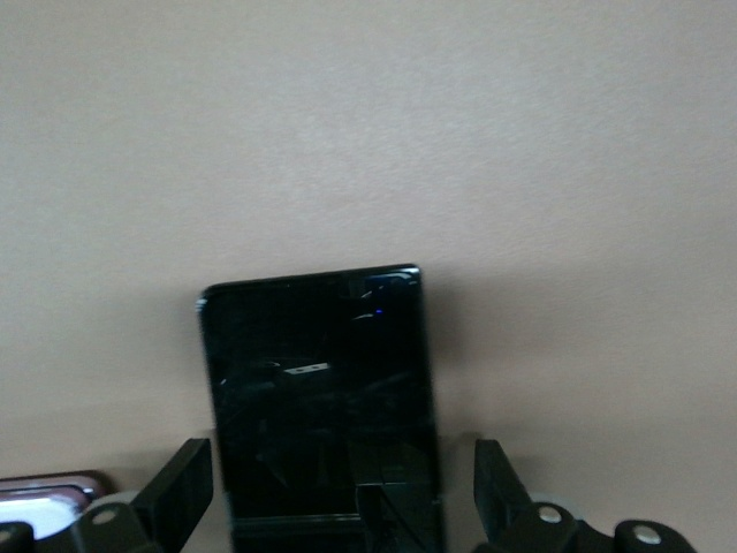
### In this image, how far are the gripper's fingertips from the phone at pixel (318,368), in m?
0.049 m in a straight line.

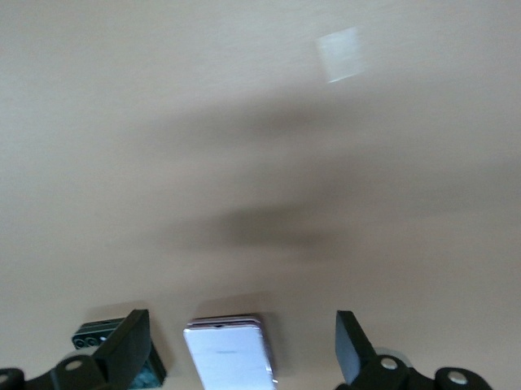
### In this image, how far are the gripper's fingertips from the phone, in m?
0.159 m in a straight line.

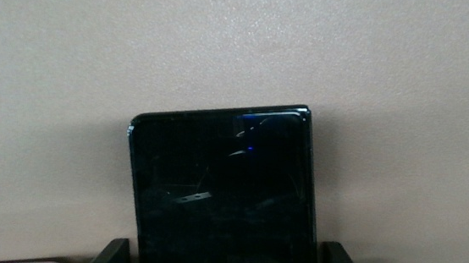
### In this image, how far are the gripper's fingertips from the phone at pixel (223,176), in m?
0.064 m in a straight line.

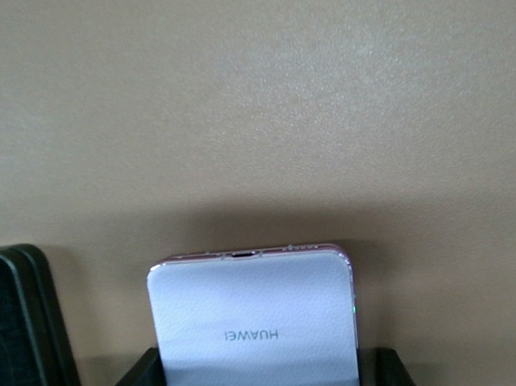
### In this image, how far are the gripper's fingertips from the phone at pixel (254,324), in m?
0.045 m in a straight line.

